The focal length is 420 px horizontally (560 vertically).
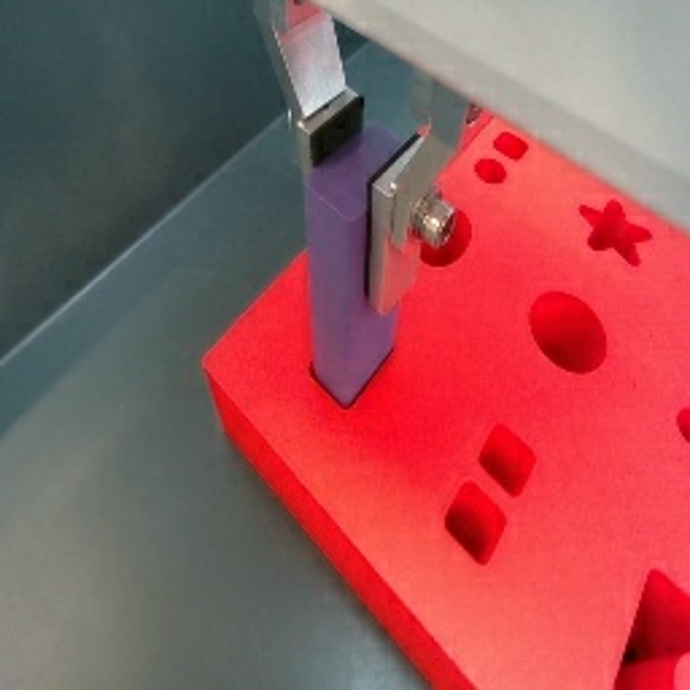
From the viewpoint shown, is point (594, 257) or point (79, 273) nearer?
point (594, 257)

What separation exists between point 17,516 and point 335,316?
0.171 metres

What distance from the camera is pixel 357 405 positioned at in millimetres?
172

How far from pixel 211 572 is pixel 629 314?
0.700 feet

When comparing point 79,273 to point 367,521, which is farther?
point 79,273

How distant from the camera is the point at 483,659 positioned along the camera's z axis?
133 millimetres

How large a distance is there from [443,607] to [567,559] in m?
0.047

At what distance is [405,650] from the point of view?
17.0 centimetres

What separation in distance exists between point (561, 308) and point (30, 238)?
11.08 inches

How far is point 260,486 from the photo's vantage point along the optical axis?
0.674 feet

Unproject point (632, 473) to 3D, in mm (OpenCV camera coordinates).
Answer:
(115, 38, 162)

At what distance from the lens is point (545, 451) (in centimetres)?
16.5

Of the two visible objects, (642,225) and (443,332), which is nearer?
(443,332)

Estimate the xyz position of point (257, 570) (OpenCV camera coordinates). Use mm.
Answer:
(-36, 76, 189)

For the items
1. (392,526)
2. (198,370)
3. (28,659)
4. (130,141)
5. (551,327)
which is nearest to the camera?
(392,526)

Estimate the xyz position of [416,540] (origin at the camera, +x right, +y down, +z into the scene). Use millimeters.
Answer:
(28, 52, 149)

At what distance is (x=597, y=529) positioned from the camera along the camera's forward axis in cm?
15.2

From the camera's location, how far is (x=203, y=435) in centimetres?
21.7

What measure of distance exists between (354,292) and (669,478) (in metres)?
0.135

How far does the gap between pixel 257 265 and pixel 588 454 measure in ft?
0.642

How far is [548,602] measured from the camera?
141 mm

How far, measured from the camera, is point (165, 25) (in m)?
0.254

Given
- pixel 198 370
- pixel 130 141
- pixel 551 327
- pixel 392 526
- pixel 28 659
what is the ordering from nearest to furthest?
pixel 392 526 → pixel 28 659 → pixel 551 327 → pixel 198 370 → pixel 130 141
